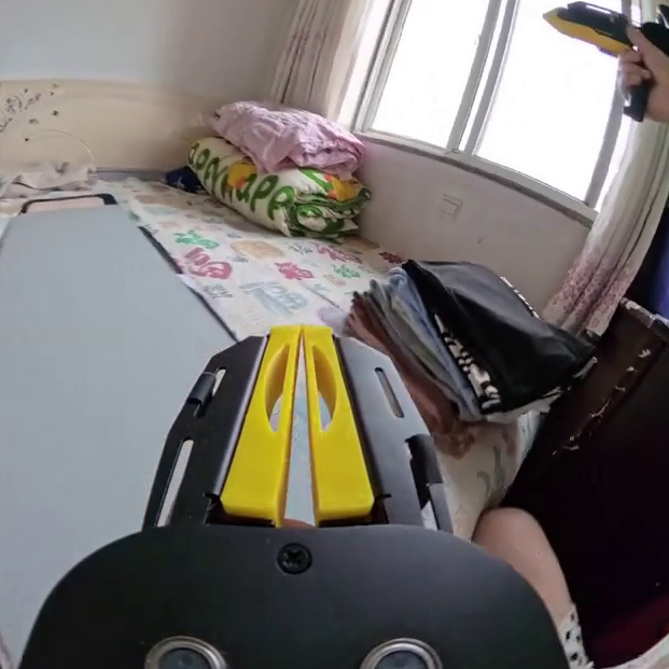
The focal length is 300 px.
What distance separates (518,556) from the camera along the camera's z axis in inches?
12.71

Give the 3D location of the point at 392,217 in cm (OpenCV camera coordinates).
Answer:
(31.6, -61.3, 151.8)

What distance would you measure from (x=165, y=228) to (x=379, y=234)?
43.15 inches

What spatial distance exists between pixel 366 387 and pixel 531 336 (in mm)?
577

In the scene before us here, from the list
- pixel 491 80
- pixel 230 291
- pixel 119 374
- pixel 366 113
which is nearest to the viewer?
pixel 119 374

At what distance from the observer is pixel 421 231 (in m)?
1.440

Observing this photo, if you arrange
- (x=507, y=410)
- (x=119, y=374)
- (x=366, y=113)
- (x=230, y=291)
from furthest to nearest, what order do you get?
(x=366, y=113) → (x=230, y=291) → (x=507, y=410) → (x=119, y=374)

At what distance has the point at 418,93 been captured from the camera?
1.460m

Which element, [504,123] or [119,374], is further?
[504,123]

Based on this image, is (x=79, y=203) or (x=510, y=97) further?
(x=510, y=97)

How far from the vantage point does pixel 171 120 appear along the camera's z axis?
1.557 m

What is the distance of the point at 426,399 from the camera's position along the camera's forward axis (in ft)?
1.927

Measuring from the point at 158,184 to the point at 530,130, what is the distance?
2.131 m

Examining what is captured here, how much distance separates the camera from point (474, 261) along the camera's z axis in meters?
1.289

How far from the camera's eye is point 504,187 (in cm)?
111.4

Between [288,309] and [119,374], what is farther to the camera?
[288,309]

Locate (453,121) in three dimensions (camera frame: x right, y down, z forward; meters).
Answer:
(0.698, -1.176, 1.387)

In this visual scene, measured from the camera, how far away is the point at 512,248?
1.167 meters

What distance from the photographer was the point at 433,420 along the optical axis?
557 mm

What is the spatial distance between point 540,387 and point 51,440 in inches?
29.93

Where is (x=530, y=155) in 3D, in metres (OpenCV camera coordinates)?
(1.010, -0.871, 1.191)

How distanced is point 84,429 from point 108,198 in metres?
1.285

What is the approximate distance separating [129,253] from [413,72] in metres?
1.913
